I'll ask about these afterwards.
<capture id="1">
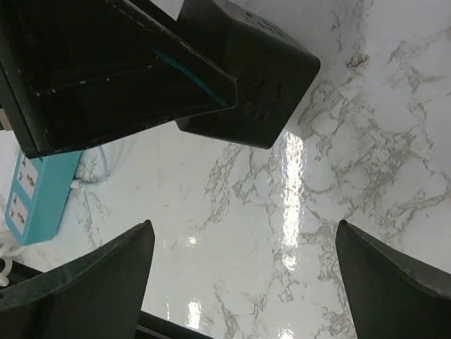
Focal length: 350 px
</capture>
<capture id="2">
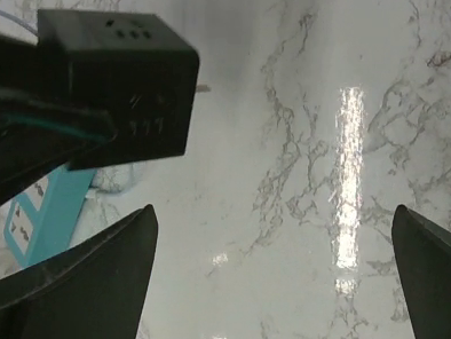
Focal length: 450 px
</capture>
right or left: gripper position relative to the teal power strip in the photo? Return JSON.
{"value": "right"}

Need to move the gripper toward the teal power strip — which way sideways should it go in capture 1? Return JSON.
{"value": "left"}

